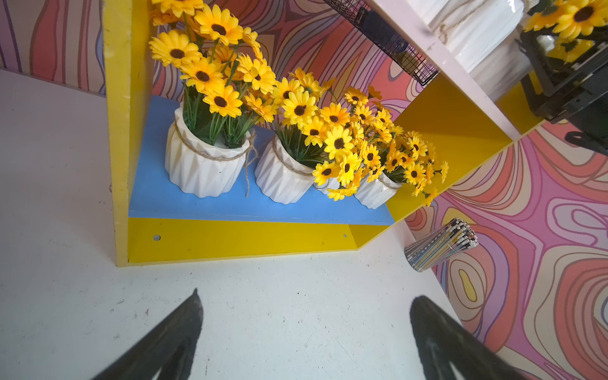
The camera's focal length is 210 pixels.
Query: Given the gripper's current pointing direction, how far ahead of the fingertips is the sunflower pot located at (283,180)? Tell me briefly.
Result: About 21 cm.
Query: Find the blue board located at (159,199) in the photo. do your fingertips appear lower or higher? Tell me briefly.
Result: In the photo, the fingertips appear lower than the blue board located at (159,199).
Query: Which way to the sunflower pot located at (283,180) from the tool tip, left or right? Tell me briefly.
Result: Confirmed: left.
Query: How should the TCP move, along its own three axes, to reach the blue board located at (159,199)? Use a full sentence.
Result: Shift 17 cm to the left, 3 cm down and 15 cm forward.
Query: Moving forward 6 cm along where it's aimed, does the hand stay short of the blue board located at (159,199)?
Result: Yep
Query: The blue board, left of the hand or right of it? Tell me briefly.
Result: Left for the blue board.
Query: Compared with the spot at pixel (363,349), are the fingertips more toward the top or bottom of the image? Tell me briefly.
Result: The fingertips are nearer the top of the image than the spot at pixel (363,349).
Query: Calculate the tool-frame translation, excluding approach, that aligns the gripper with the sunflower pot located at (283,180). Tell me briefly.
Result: It's 3 cm to the left and 4 cm down.
